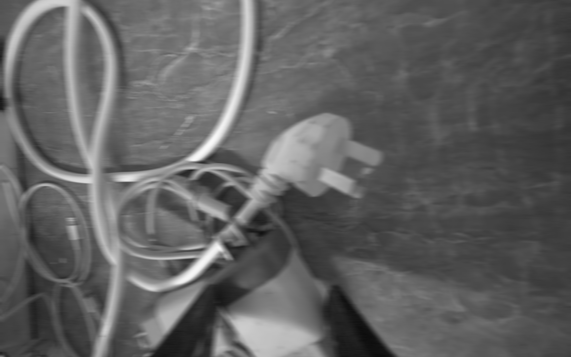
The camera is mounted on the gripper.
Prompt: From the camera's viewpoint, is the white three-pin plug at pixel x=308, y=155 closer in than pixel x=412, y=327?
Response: yes

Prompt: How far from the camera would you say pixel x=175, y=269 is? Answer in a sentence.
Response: It's roughly 14 cm from the lens.

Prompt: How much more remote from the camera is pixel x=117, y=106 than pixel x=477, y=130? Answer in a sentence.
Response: Pixel x=117, y=106 is farther by 5 cm.

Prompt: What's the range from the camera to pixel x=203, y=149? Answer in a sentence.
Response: Its depth is about 12 cm.

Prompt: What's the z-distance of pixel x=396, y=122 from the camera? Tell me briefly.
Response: About 10 cm from the camera.

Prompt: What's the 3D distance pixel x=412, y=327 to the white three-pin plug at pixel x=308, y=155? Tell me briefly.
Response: Around 10 cm.

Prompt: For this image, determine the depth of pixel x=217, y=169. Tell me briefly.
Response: Close to 12 cm.

